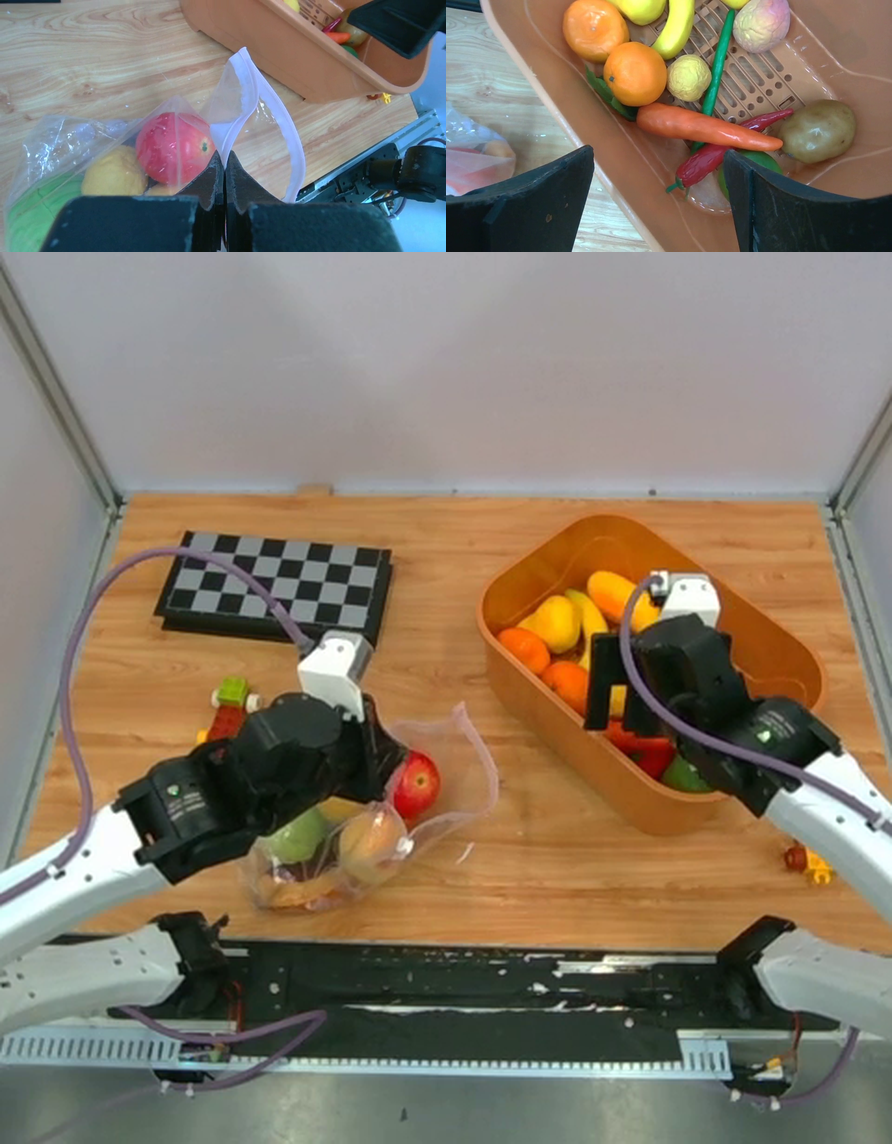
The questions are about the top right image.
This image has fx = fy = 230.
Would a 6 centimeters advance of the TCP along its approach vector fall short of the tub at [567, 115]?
no
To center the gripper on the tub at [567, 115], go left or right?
Left, no doubt.
